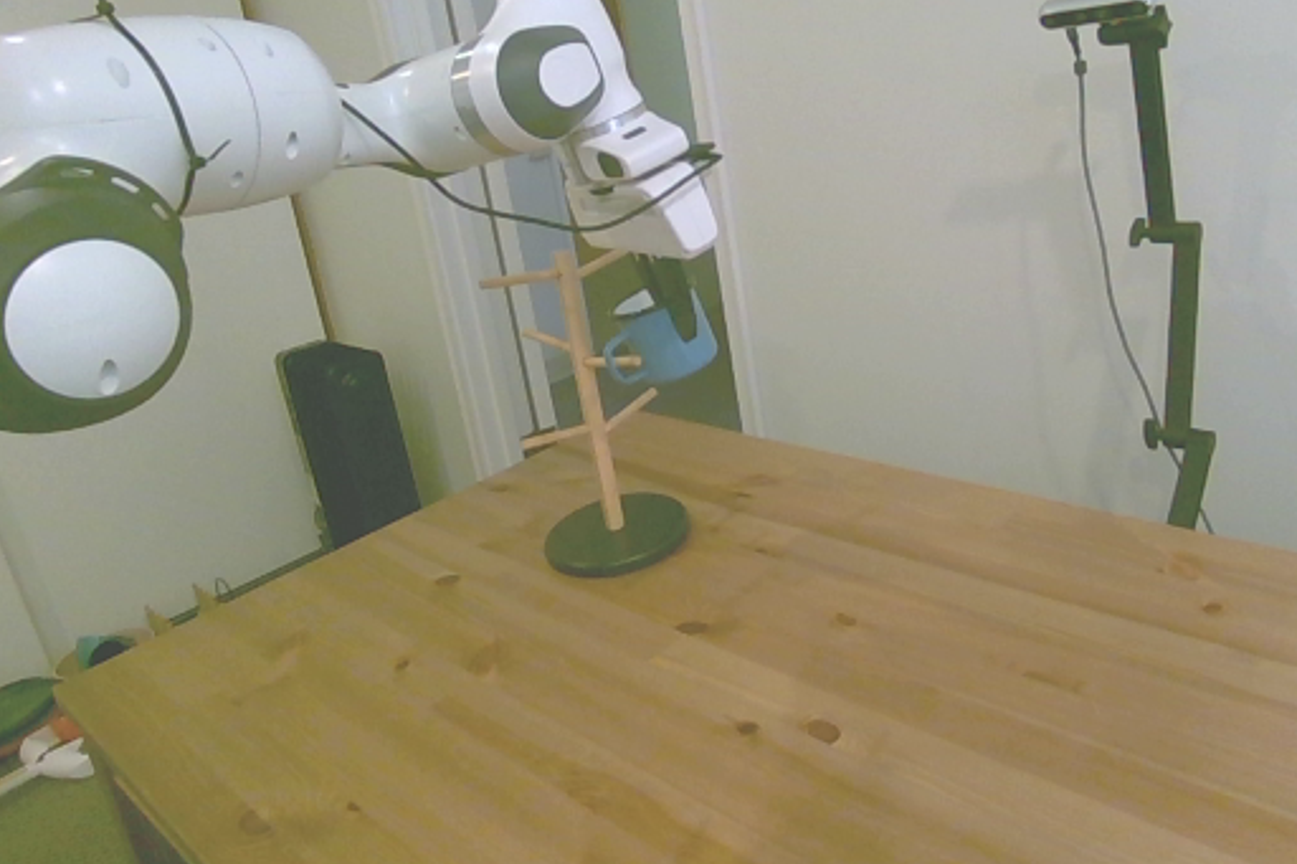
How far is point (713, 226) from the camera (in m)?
0.83
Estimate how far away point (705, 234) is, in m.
0.83
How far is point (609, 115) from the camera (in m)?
0.83
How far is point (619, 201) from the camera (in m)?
0.89
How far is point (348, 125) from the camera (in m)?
0.73
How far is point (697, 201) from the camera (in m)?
0.83
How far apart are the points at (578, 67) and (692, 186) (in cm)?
13.1
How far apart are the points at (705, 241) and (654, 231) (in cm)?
5.1
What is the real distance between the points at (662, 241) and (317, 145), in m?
0.33
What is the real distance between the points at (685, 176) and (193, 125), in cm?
38.4
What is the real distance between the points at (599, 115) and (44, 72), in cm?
41.5
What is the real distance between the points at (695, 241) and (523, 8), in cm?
22.5
